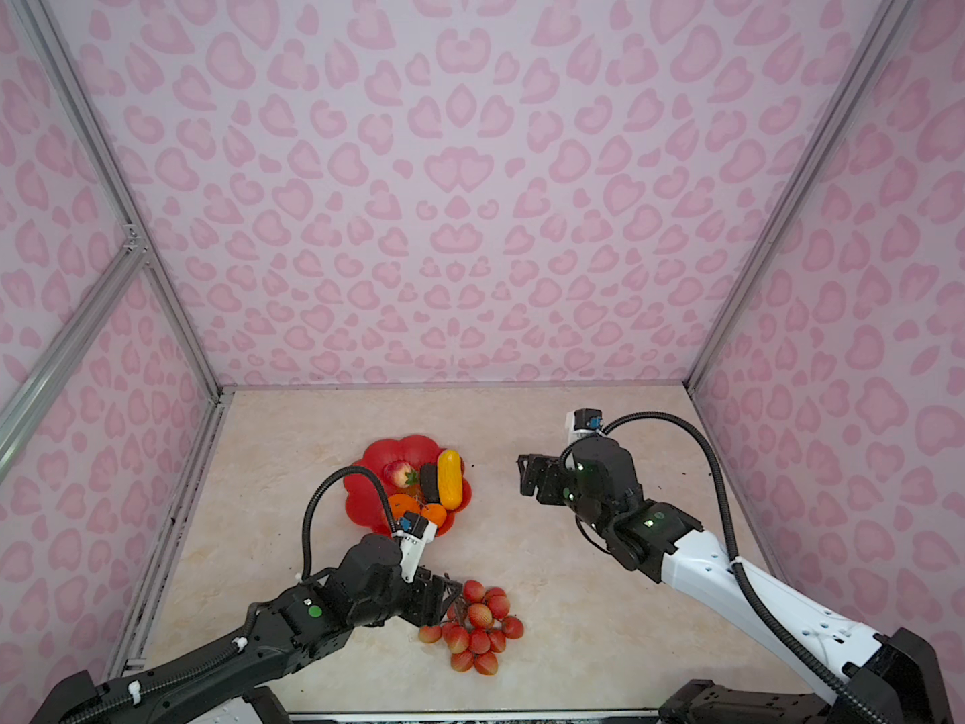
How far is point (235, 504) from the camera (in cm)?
103.3
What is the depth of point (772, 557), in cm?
99.6
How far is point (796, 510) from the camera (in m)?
0.948
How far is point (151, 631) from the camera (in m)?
0.886
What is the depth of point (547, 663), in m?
0.828
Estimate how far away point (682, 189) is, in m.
0.916
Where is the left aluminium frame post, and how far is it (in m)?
(135, 230), 0.922 m
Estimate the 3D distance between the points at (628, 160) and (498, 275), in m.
0.302
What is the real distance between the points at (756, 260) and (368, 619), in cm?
99.3
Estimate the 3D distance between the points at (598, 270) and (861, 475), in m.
0.578
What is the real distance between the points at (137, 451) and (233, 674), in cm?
64.3
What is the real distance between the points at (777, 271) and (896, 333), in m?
0.286
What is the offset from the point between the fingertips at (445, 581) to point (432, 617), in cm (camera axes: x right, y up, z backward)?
-2.2, -2.3, 9.1
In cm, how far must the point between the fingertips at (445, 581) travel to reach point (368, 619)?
17.5
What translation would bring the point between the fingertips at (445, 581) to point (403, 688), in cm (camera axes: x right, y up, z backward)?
-6.7, -17.9, -2.0
